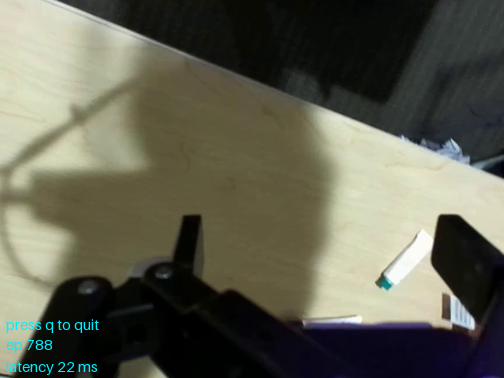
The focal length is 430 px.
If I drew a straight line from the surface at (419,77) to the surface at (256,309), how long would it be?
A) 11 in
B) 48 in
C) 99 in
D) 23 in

B)

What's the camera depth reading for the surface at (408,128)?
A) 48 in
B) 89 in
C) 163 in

A)

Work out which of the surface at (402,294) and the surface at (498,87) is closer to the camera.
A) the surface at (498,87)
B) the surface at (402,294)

B)

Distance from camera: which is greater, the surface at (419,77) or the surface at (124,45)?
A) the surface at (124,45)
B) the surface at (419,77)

B)

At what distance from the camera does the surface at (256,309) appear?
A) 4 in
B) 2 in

A)

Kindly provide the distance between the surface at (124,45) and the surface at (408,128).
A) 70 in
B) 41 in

B)

